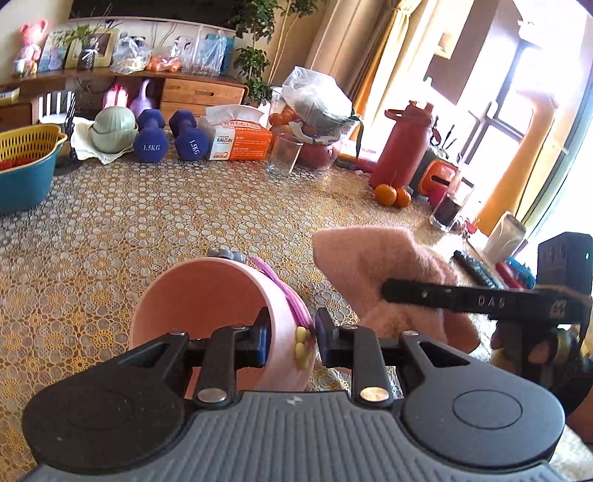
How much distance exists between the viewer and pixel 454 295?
0.613 feet

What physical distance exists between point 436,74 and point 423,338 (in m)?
2.812

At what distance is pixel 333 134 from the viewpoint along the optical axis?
610 millimetres

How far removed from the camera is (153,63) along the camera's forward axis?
1.224 m

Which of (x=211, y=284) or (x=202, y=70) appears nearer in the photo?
(x=211, y=284)

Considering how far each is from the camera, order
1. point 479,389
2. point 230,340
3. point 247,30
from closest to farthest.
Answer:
1. point 479,389
2. point 230,340
3. point 247,30

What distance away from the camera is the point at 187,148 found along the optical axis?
45.5cm

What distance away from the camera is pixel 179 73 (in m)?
1.319

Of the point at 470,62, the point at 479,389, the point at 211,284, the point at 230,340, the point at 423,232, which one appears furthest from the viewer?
the point at 470,62

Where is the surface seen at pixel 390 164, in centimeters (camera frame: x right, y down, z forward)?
(23.9, -20.6, 63.8)

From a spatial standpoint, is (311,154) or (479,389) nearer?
(479,389)

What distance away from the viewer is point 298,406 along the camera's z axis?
56mm

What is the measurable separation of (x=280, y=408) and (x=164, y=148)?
1.585 ft

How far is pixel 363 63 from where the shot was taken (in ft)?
4.750

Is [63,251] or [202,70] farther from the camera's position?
[202,70]

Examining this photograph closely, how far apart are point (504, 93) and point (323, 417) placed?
344.6 centimetres

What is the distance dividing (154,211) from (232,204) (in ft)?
0.400

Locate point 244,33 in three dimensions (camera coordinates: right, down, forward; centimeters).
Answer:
(-32.4, -140.9, 141.6)

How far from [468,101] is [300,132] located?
7.913ft

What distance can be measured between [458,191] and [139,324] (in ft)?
2.282

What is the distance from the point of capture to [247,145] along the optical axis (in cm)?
52.7

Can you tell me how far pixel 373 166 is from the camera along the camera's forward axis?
74.8cm

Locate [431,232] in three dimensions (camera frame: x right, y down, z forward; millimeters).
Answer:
(331, -36, 610)
